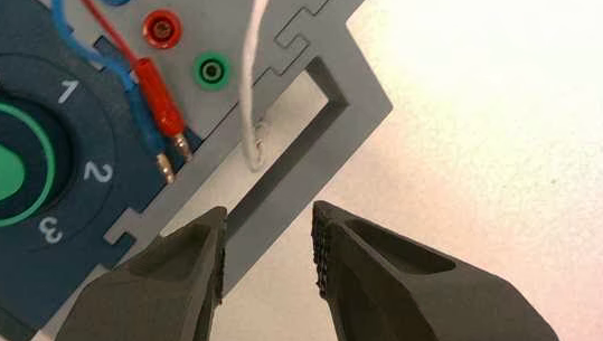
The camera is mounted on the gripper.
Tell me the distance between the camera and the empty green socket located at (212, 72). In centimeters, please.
~17.1cm

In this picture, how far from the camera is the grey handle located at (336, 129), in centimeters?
~18.6cm

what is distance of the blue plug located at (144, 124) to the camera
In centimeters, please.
~15.7cm

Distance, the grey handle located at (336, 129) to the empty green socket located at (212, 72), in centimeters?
~5.2cm

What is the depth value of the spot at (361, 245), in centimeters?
~10.5cm

